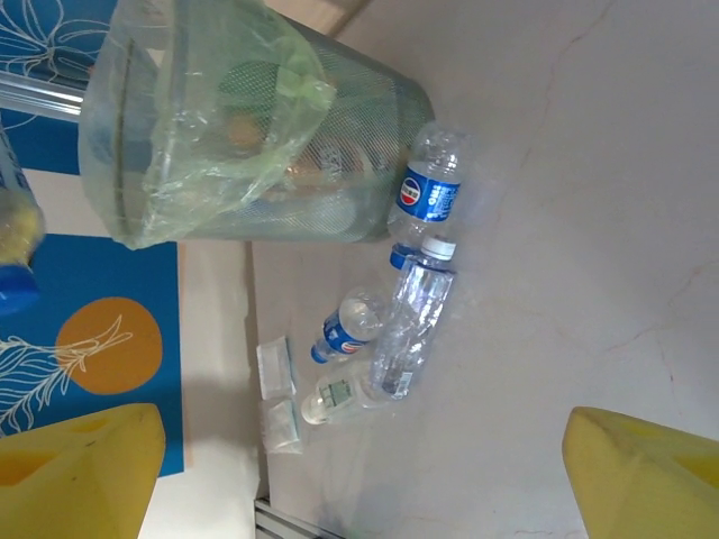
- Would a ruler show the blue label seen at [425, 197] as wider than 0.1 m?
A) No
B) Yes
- A
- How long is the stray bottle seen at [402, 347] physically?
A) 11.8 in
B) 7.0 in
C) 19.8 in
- B
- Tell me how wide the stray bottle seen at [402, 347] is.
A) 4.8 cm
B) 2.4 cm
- A
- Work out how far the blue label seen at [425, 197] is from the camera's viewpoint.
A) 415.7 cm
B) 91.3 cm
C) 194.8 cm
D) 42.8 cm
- D
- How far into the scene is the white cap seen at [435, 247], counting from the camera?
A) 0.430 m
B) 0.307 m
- A
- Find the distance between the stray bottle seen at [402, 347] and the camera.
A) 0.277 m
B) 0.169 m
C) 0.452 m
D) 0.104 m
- C
